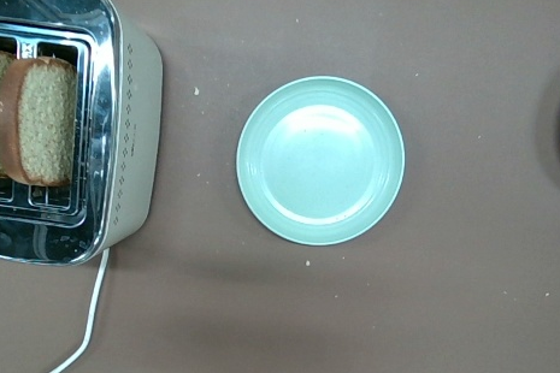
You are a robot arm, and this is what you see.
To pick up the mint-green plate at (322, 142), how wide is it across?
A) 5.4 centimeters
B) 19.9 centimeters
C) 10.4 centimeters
B)
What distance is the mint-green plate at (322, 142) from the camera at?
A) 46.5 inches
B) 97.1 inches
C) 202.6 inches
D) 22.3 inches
D)
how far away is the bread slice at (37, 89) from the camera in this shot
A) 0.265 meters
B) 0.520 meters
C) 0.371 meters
C)
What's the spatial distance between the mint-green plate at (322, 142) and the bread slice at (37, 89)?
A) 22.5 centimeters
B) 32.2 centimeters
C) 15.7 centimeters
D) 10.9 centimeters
B)
